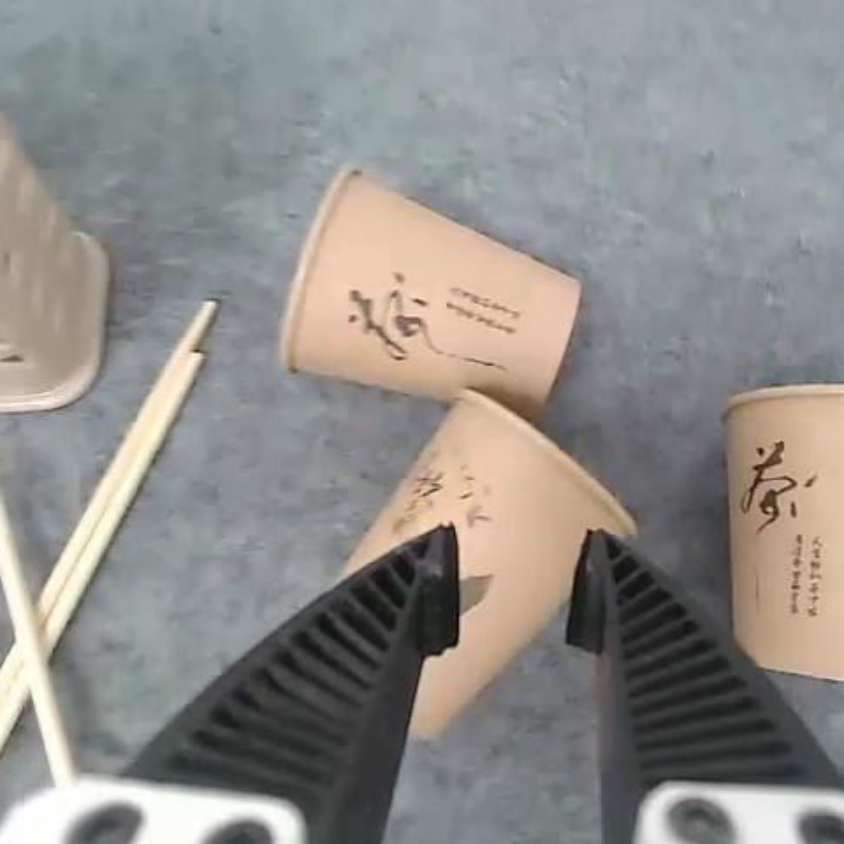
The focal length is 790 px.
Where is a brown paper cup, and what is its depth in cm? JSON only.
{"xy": [832, 465], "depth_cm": 24.3}
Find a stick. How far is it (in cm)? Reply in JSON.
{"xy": [29, 633], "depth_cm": 25.3}
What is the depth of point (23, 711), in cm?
25.3
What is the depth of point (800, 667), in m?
0.240
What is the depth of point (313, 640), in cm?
10.0
